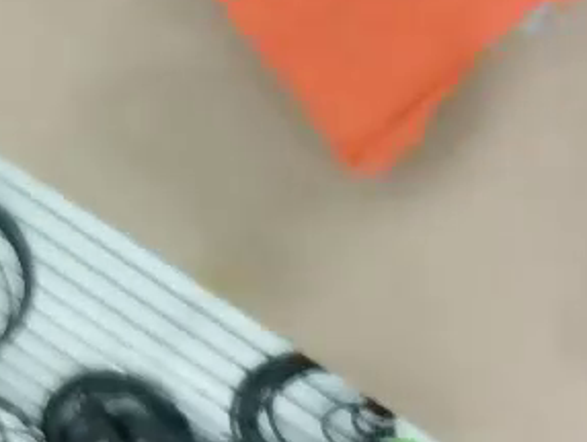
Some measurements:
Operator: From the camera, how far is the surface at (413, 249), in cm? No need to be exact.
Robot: 57 cm
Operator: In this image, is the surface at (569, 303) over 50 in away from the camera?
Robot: nope
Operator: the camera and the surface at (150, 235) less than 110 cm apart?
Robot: yep
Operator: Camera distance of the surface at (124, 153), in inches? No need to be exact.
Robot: 22 in
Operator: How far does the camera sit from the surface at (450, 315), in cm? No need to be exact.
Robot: 59 cm
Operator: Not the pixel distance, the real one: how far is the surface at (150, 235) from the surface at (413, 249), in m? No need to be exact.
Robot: 0.21 m
